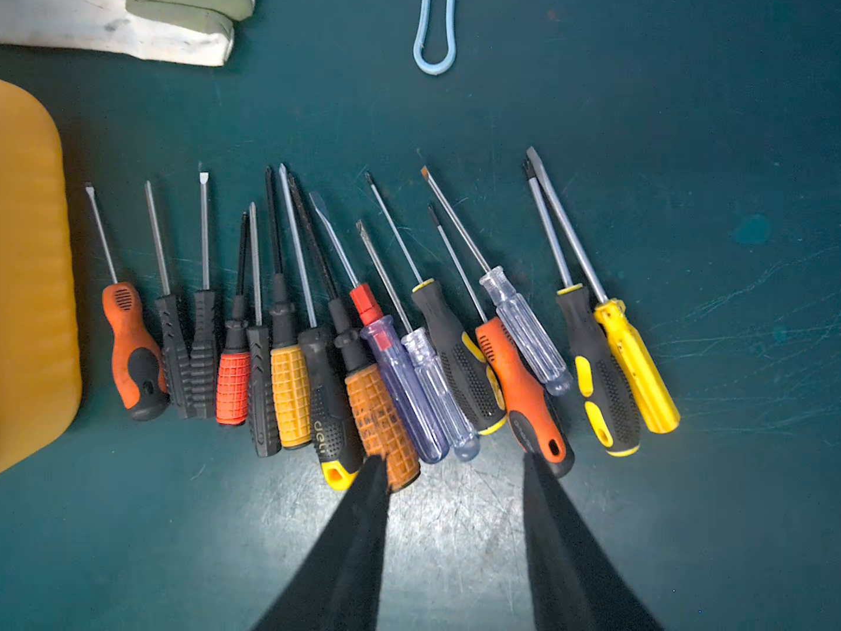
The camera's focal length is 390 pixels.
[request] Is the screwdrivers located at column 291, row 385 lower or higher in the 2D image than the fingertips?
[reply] Higher.
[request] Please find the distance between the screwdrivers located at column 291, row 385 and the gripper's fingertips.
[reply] 6.4 in.
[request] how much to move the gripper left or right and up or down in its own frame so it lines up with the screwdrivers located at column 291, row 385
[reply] Left by 3.6 in, down by 2.8 in.
